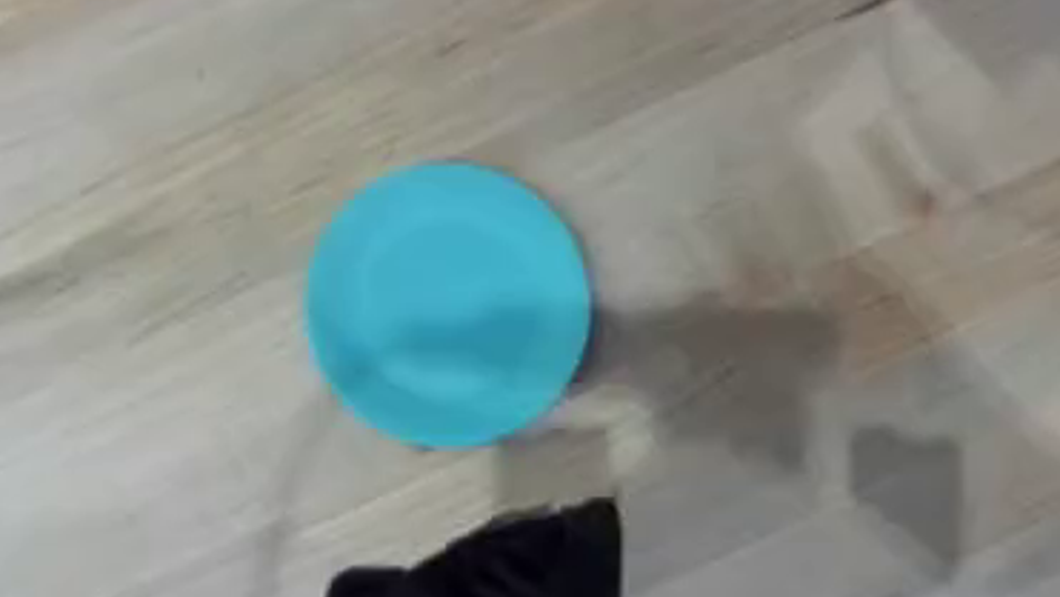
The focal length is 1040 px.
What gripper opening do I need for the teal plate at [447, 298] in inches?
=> 4.6 inches
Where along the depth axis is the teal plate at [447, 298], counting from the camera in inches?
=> 16.6 inches
